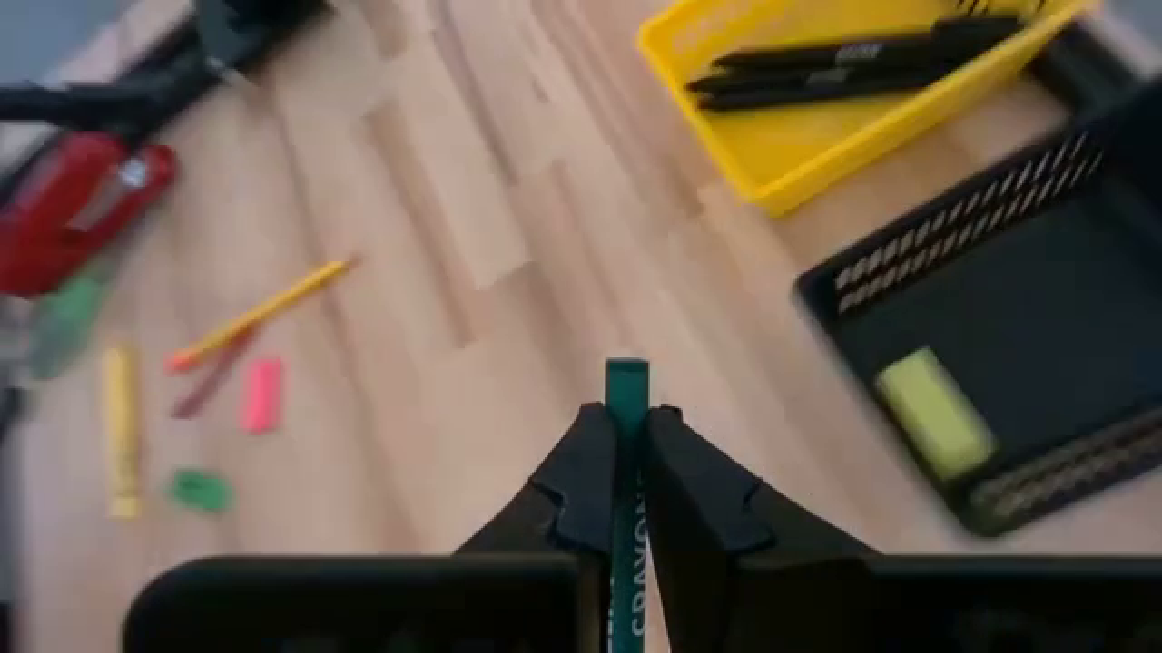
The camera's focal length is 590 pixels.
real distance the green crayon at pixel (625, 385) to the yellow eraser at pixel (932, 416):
200 mm
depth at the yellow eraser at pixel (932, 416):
242 mm
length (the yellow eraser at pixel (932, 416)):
52 mm
